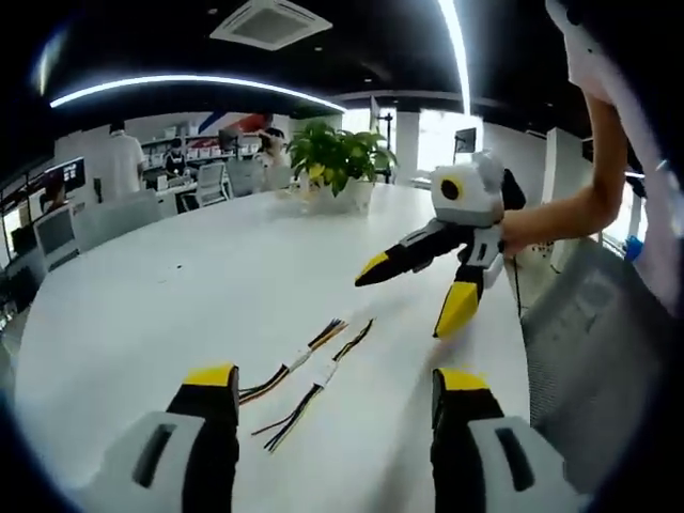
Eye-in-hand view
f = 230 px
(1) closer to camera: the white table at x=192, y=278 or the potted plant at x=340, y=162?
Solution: the white table
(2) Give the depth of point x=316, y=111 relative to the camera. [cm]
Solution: 491.3 centimetres
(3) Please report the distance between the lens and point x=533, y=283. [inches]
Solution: 72.7 inches
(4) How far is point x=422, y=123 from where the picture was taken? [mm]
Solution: 4168 millimetres
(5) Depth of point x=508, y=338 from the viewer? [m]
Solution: 0.232 metres
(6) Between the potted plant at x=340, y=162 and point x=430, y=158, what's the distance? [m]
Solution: 4.606 metres
